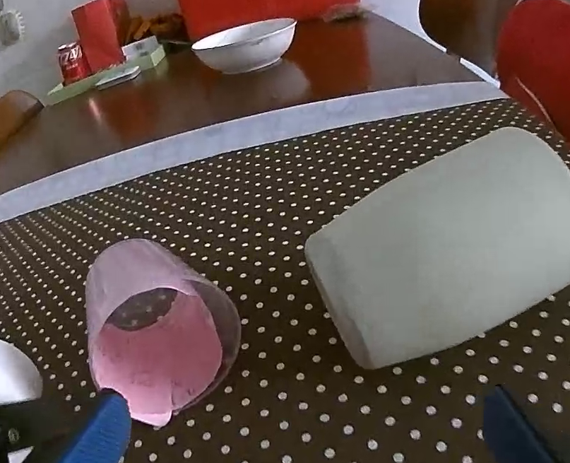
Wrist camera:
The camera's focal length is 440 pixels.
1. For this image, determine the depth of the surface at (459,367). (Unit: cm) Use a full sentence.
The camera sees the surface at (459,367) at a depth of 17.2 centimeters.
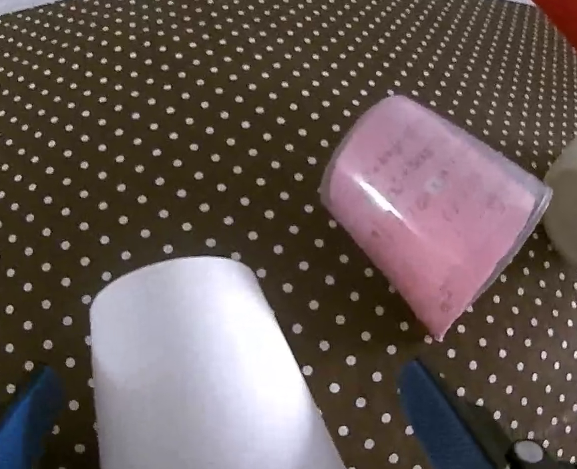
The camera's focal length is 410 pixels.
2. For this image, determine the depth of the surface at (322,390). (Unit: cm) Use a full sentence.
The camera sees the surface at (322,390) at a depth of 14.3 centimeters.
